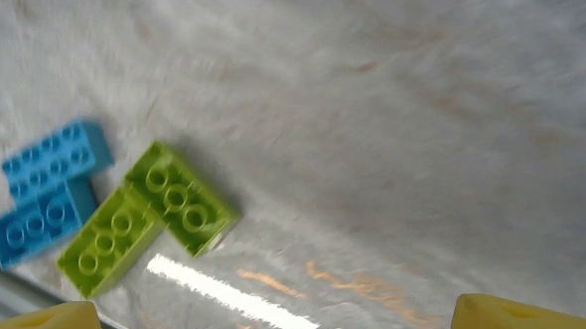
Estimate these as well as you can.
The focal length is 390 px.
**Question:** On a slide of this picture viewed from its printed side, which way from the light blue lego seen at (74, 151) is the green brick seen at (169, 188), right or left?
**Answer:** right

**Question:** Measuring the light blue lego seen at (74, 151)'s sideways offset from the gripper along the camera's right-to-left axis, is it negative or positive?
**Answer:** positive

